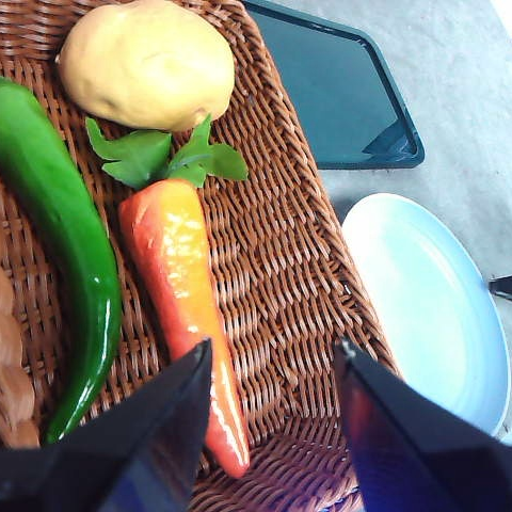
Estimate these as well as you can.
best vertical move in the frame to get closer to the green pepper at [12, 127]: up
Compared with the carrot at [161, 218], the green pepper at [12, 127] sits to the left in the photo.
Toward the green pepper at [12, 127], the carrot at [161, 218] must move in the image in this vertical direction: up.
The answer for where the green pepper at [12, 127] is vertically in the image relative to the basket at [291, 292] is up.
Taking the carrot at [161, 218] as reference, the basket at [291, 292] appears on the right side in the photo.
